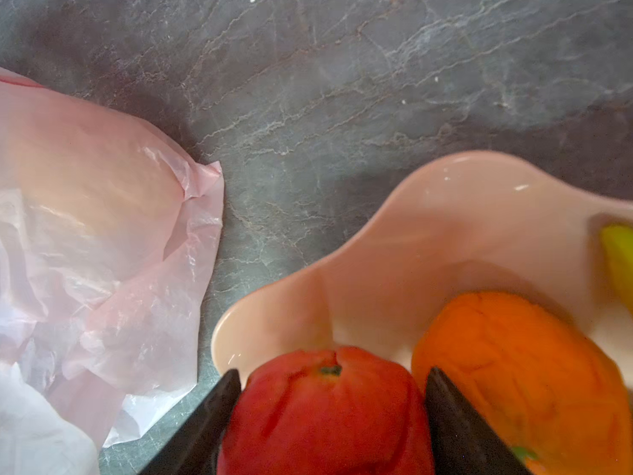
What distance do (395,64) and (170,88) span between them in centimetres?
15.0

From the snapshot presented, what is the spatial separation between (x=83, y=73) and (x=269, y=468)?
28.0cm

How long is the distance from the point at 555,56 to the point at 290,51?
0.133 meters

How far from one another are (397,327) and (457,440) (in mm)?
58

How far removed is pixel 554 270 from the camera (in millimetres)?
99

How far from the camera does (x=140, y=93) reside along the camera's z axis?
0.205 metres

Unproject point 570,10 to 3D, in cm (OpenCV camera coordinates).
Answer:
(11.4, -9.5, 11.8)

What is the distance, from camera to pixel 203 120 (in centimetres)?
18.8

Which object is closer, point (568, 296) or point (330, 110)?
point (568, 296)

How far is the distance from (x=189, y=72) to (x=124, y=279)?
12.8 cm

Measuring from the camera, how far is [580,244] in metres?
0.090

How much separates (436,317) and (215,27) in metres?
0.202

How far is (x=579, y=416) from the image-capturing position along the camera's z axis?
79mm

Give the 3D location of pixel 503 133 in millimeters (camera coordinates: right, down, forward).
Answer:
(90, -47, 132)

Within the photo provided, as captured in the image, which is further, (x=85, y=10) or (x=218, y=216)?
(x=85, y=10)

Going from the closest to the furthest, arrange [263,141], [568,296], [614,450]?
[614,450]
[568,296]
[263,141]

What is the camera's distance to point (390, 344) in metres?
0.133

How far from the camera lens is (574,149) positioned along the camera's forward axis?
12.3cm

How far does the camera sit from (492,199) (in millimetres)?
87

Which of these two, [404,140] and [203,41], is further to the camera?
[203,41]

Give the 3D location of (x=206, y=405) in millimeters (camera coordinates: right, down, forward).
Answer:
(-29, 42, 81)

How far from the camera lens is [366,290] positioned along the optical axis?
0.395 ft

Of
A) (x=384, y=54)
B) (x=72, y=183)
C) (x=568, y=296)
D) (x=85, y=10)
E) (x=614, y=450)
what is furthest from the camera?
(x=85, y=10)
